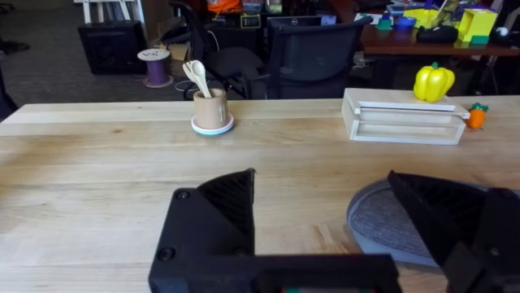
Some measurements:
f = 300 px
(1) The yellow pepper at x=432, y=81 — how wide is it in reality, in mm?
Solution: 58 mm
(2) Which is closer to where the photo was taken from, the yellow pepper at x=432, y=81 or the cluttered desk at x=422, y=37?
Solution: The yellow pepper
